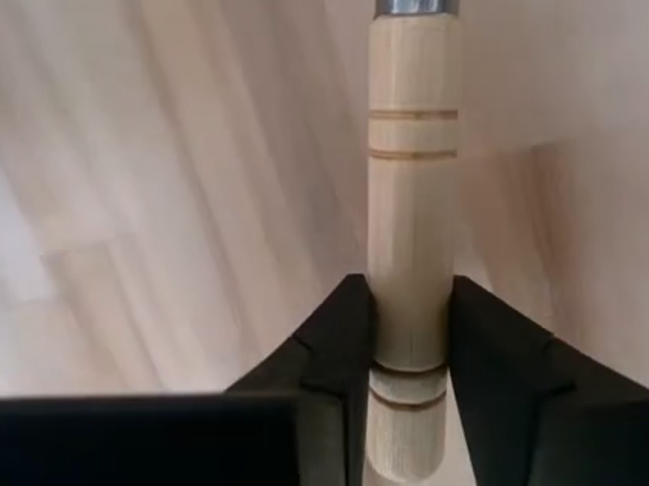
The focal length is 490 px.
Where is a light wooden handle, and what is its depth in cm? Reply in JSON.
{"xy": [415, 40], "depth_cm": 8.2}
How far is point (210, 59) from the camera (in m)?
0.123
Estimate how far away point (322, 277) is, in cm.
13.3
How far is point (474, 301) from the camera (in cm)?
8.9
